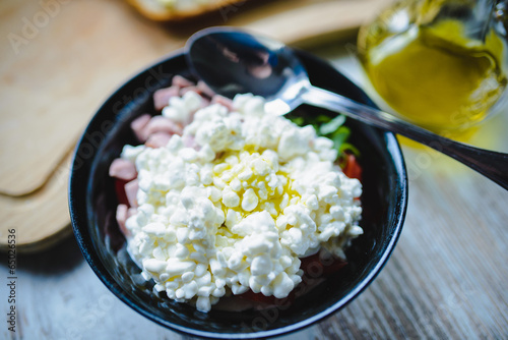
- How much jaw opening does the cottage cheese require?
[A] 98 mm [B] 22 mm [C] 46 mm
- [A]
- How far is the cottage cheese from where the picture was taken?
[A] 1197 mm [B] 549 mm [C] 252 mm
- [C]
